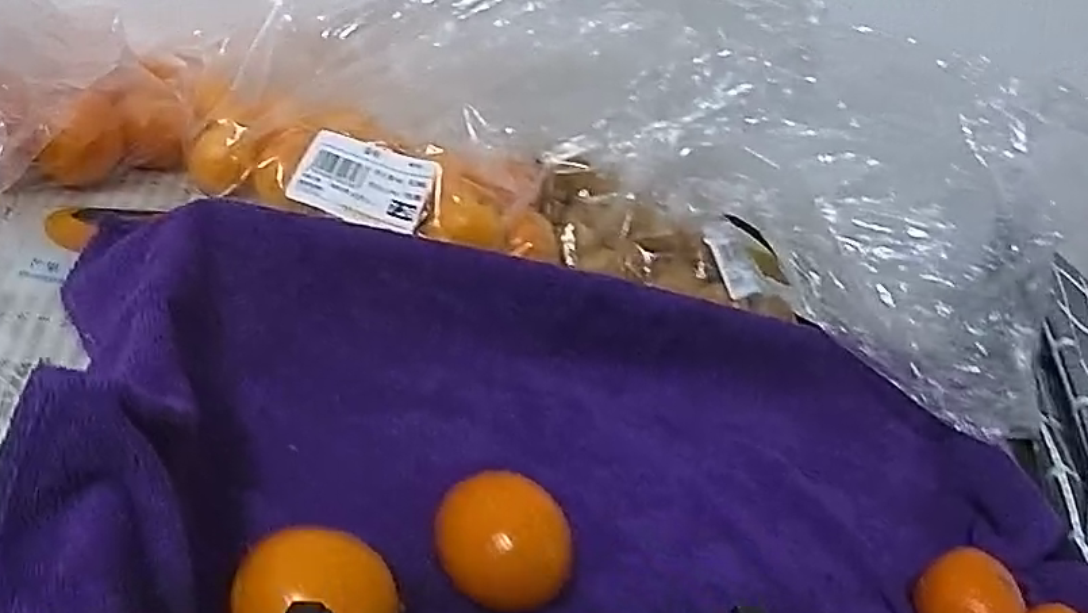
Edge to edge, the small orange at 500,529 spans 33 mm.
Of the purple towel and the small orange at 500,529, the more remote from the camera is the purple towel.
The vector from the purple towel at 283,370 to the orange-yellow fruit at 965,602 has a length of 225 mm.
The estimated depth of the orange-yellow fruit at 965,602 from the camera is 233 mm.
